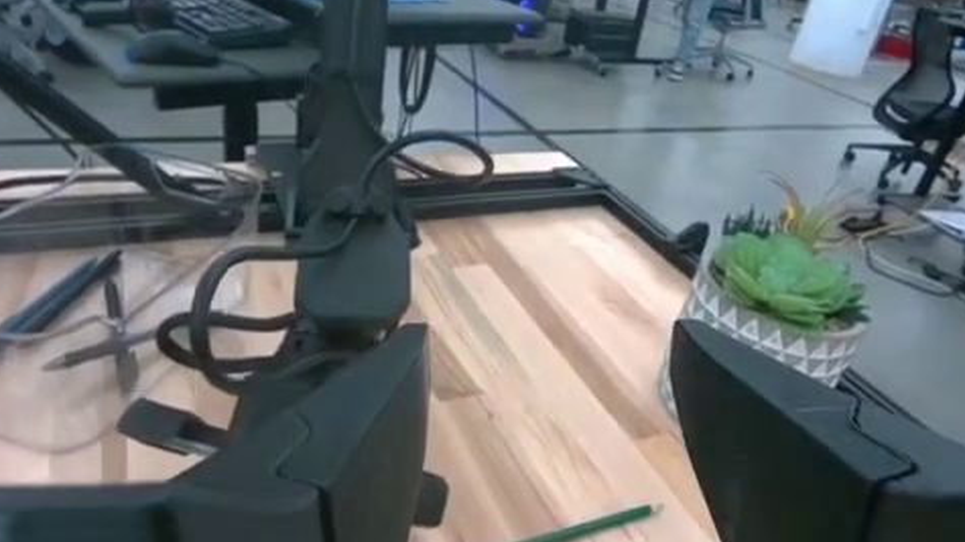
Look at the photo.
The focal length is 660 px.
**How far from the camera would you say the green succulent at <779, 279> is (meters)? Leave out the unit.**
0.486

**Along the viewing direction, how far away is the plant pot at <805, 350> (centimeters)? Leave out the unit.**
47.6

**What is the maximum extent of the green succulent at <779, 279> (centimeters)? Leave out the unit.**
11.8

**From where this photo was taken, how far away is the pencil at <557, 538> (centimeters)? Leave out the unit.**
43.5

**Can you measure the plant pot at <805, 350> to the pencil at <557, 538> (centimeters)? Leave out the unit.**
22.2

